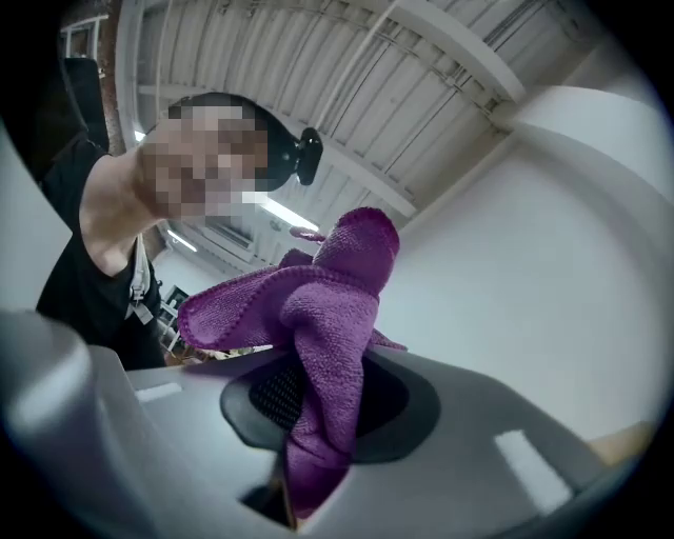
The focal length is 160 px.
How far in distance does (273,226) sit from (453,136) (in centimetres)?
232.1

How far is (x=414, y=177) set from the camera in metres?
1.504

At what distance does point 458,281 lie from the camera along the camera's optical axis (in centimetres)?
88.7

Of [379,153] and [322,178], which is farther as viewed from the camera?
[322,178]

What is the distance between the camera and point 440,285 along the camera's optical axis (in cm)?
101.3

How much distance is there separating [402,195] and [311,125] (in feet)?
4.049

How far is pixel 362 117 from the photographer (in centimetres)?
120.0

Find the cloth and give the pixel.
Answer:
(331, 315)

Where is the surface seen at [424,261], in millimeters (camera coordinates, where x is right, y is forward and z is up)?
(763, 1274, 29)

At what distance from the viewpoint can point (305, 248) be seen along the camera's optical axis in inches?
106.85

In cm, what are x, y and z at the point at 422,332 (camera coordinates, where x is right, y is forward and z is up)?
(58.8, 96.3, -45.9)

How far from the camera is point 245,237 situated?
324.1 centimetres

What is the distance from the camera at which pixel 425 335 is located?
3.037ft

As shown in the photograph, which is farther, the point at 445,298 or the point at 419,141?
the point at 419,141

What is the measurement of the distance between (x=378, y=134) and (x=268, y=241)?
2.706 meters

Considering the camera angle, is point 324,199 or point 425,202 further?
point 324,199

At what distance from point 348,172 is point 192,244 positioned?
5208 mm

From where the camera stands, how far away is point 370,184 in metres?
1.488
